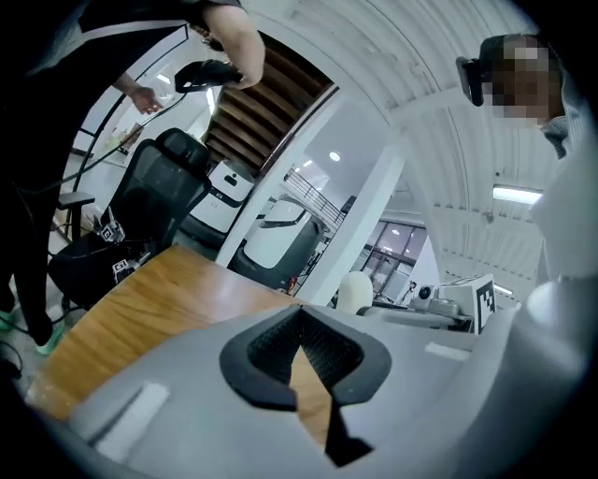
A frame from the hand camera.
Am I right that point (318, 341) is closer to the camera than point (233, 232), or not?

Yes

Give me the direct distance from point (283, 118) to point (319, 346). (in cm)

256.7

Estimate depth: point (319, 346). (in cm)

7.8

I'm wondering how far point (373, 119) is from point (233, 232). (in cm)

200.6

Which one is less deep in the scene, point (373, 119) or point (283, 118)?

point (373, 119)

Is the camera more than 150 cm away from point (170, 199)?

No

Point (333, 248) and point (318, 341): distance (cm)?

134.8

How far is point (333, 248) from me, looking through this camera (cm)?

138.5

